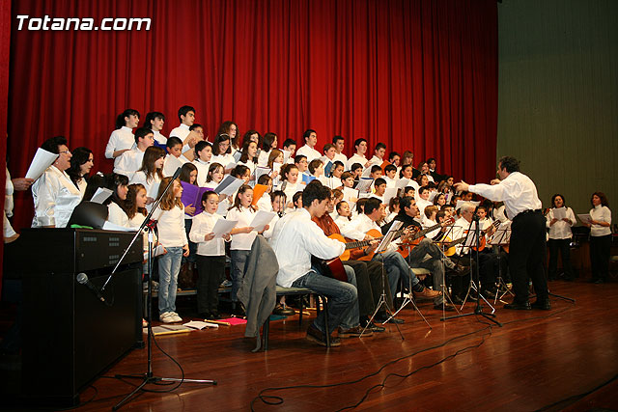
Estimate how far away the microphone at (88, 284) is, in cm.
258.2
